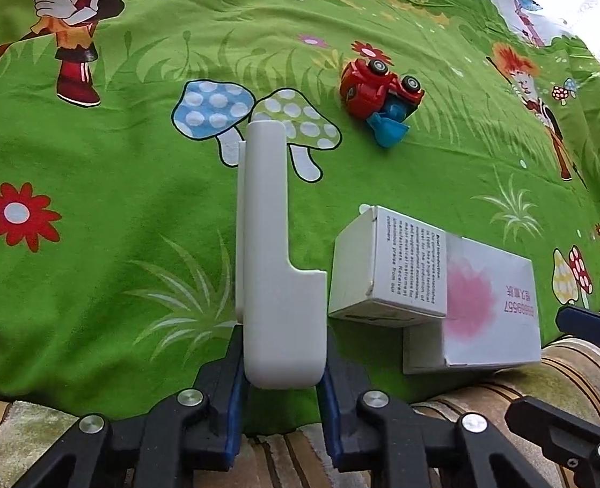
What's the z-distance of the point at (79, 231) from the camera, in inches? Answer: 4.4 inches or so.
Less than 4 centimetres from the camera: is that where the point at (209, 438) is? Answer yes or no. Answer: no
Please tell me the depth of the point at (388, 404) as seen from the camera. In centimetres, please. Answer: Somewhere near 7.6 centimetres.
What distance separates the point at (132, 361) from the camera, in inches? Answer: I'd estimate 4.2 inches.
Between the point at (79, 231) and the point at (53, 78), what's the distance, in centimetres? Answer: I get 9.3 centimetres.
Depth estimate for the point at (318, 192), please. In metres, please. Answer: 0.176 metres, roughly.
